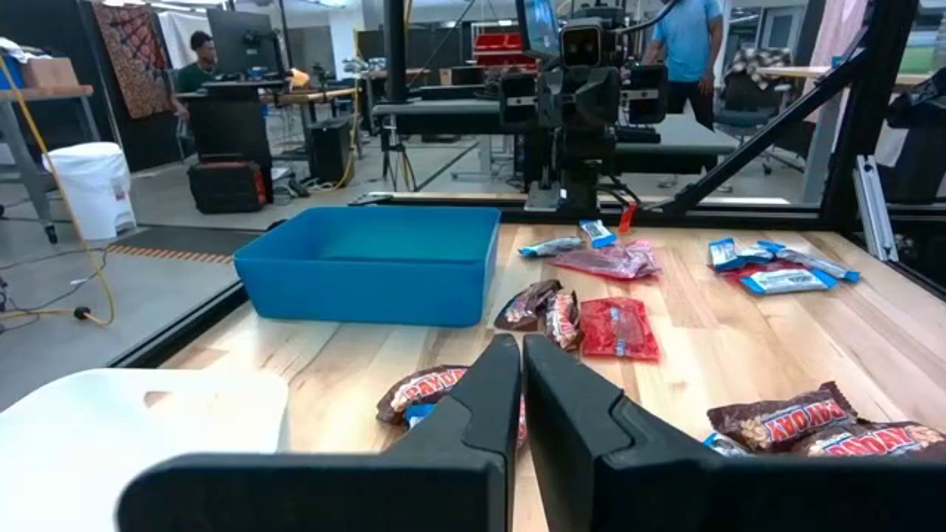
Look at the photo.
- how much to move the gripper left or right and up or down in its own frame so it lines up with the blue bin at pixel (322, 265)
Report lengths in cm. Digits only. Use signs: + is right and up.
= -15.5, -9.2
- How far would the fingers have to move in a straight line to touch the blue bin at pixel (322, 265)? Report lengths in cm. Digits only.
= 37.0
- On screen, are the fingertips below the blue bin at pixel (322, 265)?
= yes
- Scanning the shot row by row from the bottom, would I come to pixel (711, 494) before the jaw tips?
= yes
